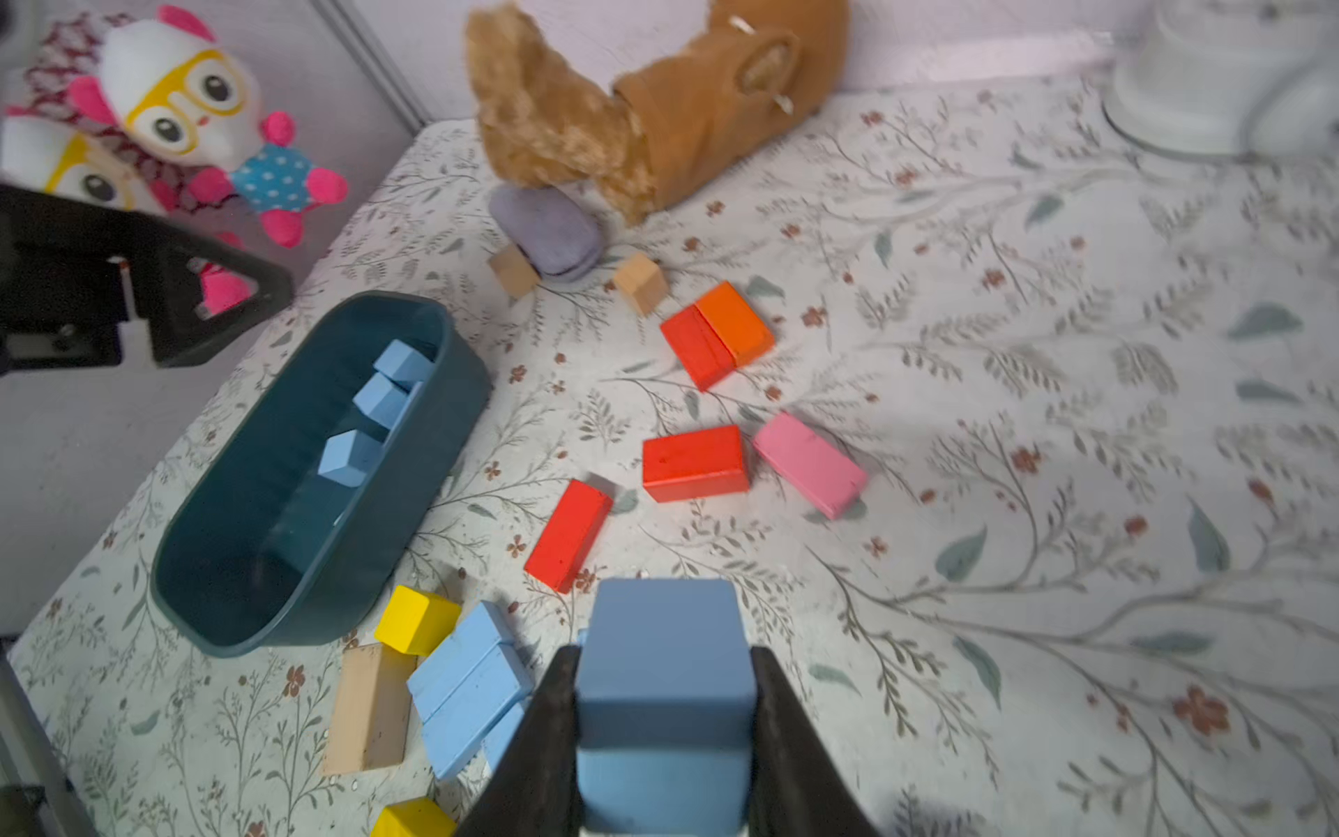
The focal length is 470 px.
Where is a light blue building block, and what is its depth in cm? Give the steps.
Location: (351, 455)
Opposite edges: (339, 482), (360, 432)
Span in the image = √((360 − 339)² + (482 − 432)²) = 54 px
Actual span ≈ 4.0 cm
Depth = focal length × actual span / span in the image = 470 × 4.0 / 54 = 34.8 cm
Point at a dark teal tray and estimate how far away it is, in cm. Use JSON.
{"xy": [281, 550], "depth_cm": 37.9}
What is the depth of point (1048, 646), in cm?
20.7
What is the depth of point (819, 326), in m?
0.32
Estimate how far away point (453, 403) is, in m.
0.34
